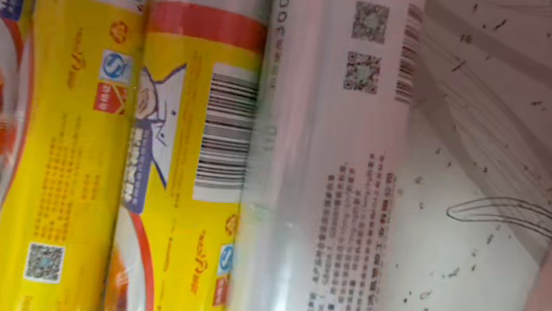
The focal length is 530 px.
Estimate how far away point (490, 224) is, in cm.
19.1
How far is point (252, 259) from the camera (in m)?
0.157
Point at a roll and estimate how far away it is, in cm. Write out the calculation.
Location: (346, 16)
Edge pixels: (237, 255), (384, 278)
Apparent span = √((384 − 237)² + (278 − 255)²) = 149 px
Physical span ≈ 4.4 cm
Distance from the camera = focal length × physical span / apparent span = 530 × 4.4 / 149 = 15.7 cm
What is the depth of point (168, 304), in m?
0.160
